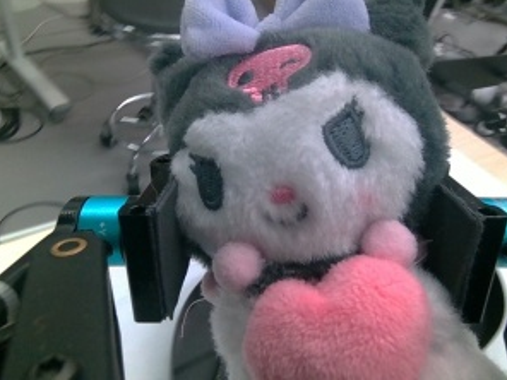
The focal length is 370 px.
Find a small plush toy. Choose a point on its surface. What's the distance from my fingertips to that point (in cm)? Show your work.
Where the fingertips would meet: pixel (293, 199), depth ≈ 11.4 cm
Small plush toy: pixel (295, 101), depth ≈ 8.2 cm
Forward = object depth - fingertip depth = 8.2 - 11.4 = -3.2 cm
Right of the fingertips ≈ -0.2 cm
Down from the fingertips ≈ -2.4 cm
Distance = sqrt(forward^2 + right^2 + down^2) = sqrt((-3.2)^2 + (-0.2)^2 + (-2.4)^2) = 4.0 cm
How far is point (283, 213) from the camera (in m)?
0.081
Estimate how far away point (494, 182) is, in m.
0.480
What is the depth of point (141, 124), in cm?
125.4
